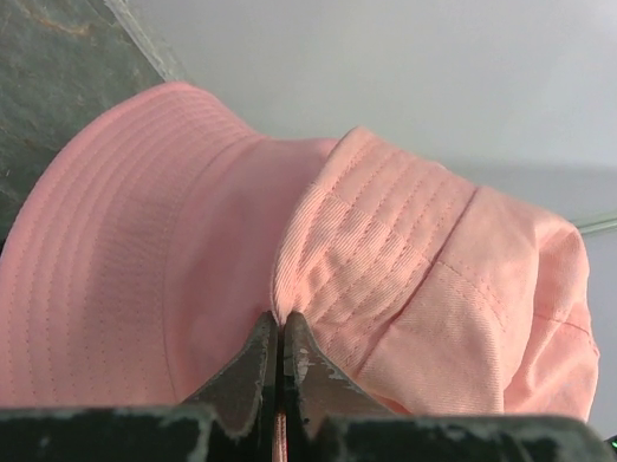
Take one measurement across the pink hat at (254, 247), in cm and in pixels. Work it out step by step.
Real size ~ 21.9 cm
Opposite edges: (6, 243), (584, 254)
Apparent size = sqrt((584 - 6)**2 + (254 - 243)**2) = 578 px
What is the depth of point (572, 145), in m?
0.73
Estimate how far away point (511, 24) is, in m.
0.54
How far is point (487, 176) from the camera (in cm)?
78.7
